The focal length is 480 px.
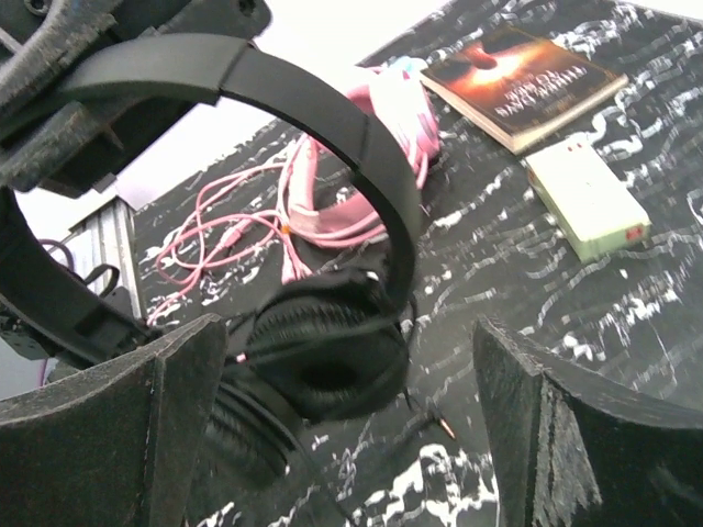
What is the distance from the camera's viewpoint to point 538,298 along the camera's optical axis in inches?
15.37

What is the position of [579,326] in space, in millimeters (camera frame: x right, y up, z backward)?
(178, -49, -362)

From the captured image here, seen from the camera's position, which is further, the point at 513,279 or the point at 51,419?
the point at 513,279

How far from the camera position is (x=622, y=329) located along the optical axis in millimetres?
347

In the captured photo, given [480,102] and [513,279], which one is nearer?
[513,279]

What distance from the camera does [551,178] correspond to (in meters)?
0.416

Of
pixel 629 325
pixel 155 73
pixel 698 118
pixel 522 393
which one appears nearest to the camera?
pixel 522 393

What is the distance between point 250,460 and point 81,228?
0.729 meters

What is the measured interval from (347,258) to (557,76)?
319mm

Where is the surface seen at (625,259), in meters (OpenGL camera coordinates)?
(0.224, 0.003, -0.379)

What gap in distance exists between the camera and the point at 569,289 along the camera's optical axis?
0.383 meters

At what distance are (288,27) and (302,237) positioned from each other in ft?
1.297

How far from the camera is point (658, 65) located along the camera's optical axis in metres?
0.493

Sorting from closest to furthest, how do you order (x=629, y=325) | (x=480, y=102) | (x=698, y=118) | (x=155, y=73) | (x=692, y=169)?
(x=155, y=73) → (x=629, y=325) → (x=692, y=169) → (x=698, y=118) → (x=480, y=102)

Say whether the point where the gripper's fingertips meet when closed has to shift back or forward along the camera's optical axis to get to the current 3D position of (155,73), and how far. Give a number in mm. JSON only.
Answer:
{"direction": "back", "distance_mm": 23}

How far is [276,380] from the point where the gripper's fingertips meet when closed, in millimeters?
63

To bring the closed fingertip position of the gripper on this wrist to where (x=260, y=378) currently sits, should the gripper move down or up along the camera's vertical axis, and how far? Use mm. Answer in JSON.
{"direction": "down", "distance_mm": 28}

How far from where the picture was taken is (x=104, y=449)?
0.079 metres

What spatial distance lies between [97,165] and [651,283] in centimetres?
37.6

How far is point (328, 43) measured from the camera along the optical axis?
771 mm

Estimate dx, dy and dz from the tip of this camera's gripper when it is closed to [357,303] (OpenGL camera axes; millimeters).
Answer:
(4, 4, -36)

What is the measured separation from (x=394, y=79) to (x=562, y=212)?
0.223m

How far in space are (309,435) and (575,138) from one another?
35.8 centimetres

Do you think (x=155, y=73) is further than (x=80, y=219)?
No

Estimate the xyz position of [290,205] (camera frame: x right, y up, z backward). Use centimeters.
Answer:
(-6.6, 6.3, -52.7)

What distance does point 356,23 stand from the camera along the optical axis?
77.0cm

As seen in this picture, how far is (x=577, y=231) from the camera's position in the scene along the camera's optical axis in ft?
1.235
